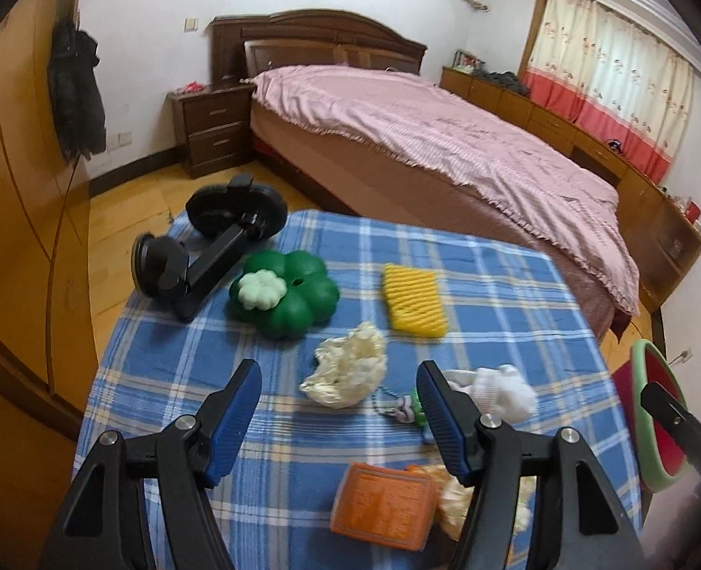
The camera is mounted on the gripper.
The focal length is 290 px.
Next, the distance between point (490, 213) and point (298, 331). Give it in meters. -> approximately 0.702 meters
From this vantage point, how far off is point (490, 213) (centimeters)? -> approximately 72.5 centimeters
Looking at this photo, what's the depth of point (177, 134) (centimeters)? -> approximately 136.9 centimeters
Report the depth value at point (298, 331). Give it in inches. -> approximately 8.9 inches
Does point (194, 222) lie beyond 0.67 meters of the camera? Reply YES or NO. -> NO
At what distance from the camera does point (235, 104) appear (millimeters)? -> approximately 1283 millimeters
